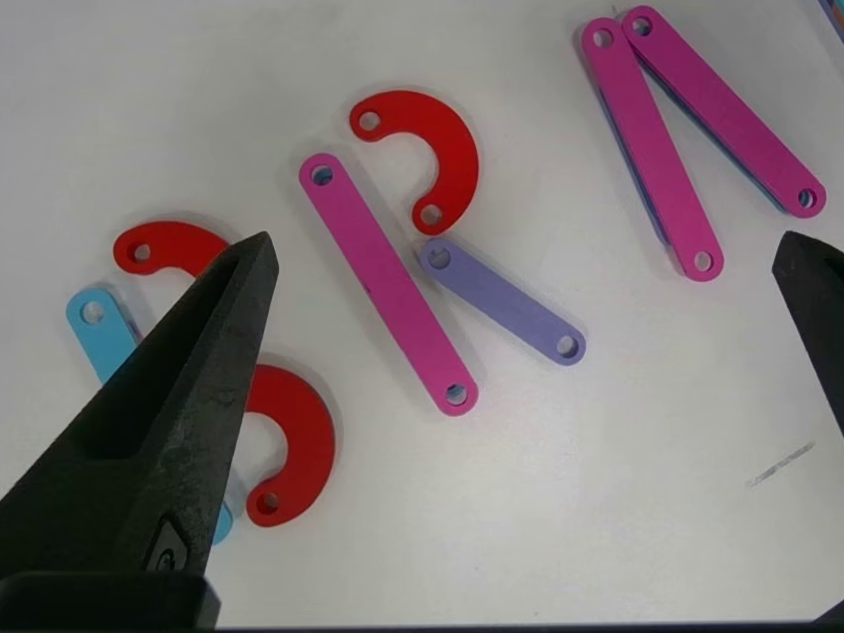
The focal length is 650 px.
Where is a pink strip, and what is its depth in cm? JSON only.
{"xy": [374, 261], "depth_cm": 28.3}
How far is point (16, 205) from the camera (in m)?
0.28
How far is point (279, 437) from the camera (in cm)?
28.6
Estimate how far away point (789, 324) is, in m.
0.31
